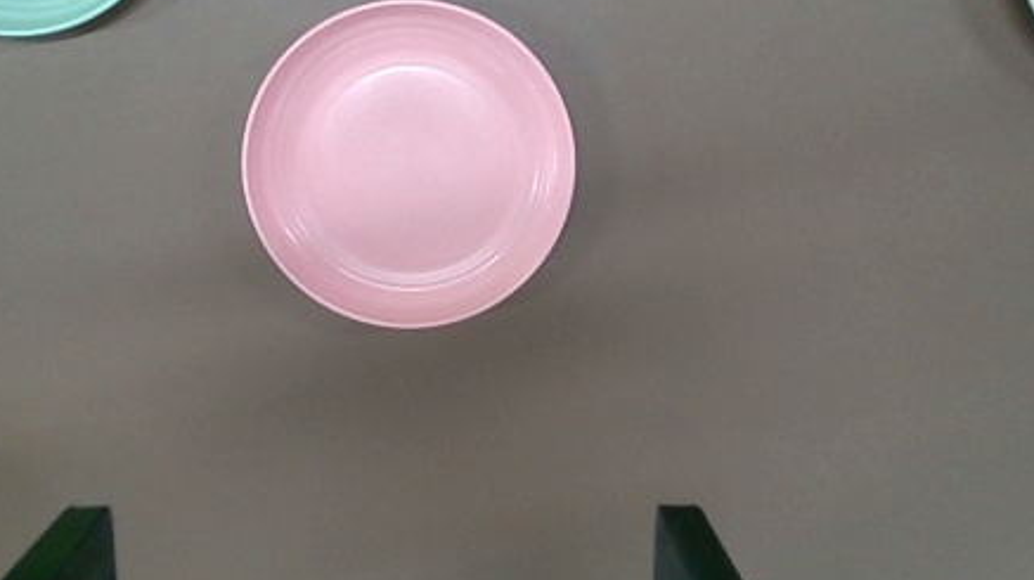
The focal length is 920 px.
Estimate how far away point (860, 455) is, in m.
0.603
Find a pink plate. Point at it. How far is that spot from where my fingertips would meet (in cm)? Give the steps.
Where the fingertips would meet: pixel (387, 527), depth ≈ 16.4 cm
Pink plate: pixel (408, 140), depth ≈ 56.3 cm
Forward = object depth − fingertip depth = 56.3 − 16.4 = 39.9 cm
Right of the fingertips ≈ -1.2 cm
Down from the fingertips ≈ -8.7 cm
Total distance = √(forward² + right² + down²) = √(39.9² + (-1.2)² + (-8.7)²) = 40.9 cm
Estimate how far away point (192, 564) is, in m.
0.608
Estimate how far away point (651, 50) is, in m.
0.559
